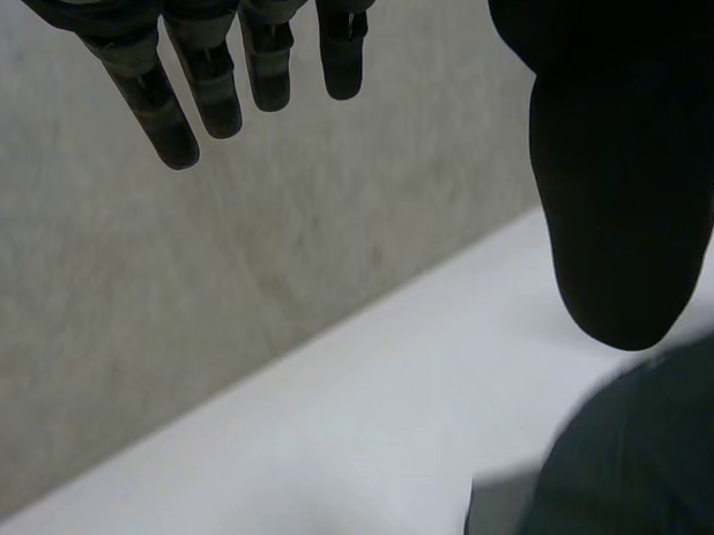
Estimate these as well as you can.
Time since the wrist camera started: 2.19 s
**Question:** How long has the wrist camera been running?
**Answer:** The wrist camera has been running for 2.19 s.

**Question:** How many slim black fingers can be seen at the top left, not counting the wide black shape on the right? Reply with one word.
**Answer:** Four

**Question:** I want to know how far point column 80, row 320 is from the spot at column 161, row 311. Use centimeters.
**Answer:** 9.5 centimetres

**Question:** Please report the distance between the lens and the spot at column 161, row 311. Use centimeters.
**Answer:** 61.0 centimetres

**Question:** Depth-wise, point column 82, row 110 or point column 511, row 77: which comes first?
**Answer:** Point column 82, row 110

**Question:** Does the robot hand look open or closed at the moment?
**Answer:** The hand looks open, with its fingers extended and apart from the thumb.

**Question:** distance camera point column 521, row 340
Use centimeters.
**Answer:** 45.7 centimetres

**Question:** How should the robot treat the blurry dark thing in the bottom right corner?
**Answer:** Approach slowly and touch gently.

